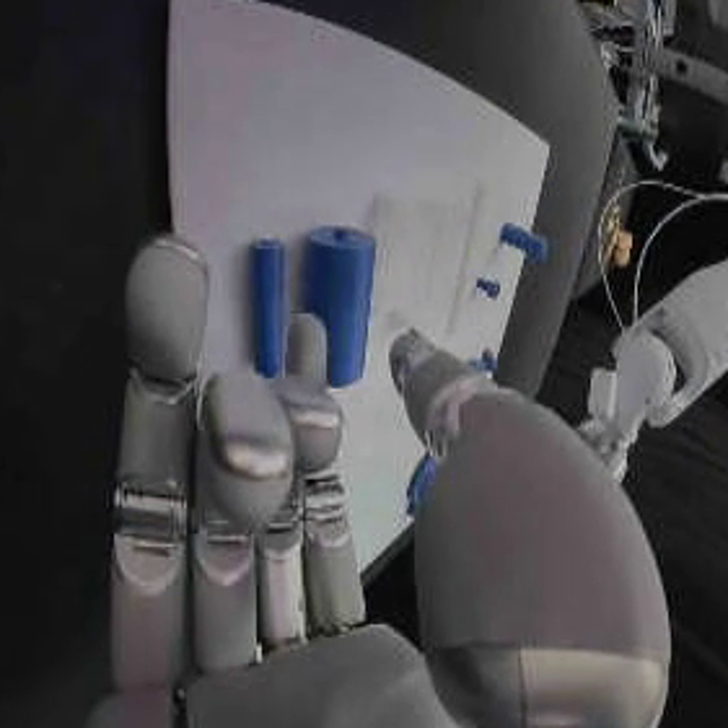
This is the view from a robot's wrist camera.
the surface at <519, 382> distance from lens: 59.9 centimetres
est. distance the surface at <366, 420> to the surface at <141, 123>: 21.0 centimetres
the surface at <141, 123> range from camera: 10.0 centimetres
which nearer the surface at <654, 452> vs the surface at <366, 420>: The surface at <366, 420>
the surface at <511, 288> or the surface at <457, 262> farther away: The surface at <511, 288>
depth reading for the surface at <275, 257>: 13.8 centimetres
